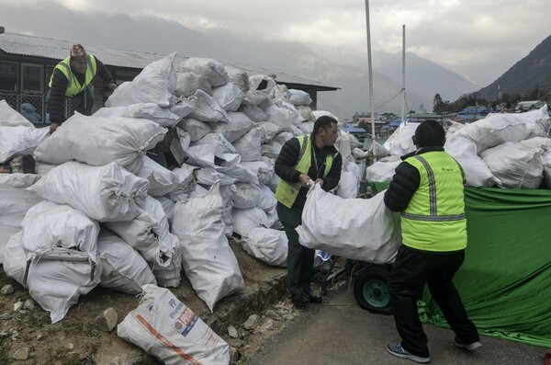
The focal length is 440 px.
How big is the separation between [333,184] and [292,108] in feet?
11.2

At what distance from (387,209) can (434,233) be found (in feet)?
1.33

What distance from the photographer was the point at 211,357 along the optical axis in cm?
276

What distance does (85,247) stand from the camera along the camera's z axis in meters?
2.84

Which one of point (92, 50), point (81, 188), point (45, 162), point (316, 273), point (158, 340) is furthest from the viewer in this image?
point (92, 50)

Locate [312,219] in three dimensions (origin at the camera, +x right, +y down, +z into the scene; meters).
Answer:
(0.28, 0.28, 3.31)

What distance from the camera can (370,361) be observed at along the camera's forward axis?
10.1 ft

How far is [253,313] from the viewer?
372 cm

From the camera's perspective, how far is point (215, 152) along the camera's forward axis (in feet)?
15.6

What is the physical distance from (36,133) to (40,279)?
1836 mm

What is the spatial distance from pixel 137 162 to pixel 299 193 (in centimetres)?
140

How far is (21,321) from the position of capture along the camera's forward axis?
2734 millimetres

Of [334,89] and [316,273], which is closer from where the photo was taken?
[316,273]

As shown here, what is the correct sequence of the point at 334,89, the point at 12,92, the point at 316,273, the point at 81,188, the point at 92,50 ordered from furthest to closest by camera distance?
the point at 334,89 > the point at 92,50 > the point at 12,92 > the point at 316,273 > the point at 81,188

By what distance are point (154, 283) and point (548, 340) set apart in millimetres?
3009

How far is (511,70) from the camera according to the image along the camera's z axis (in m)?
40.9

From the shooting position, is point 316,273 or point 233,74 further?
point 233,74

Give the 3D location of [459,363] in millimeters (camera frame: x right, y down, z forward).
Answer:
(1298, 1276, 3090)

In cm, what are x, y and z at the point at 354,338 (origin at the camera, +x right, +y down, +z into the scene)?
(61, 121, 339)

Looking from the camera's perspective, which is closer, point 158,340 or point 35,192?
point 158,340

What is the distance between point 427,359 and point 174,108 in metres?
3.25

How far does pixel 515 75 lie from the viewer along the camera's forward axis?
39344 mm

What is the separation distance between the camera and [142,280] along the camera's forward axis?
123 inches
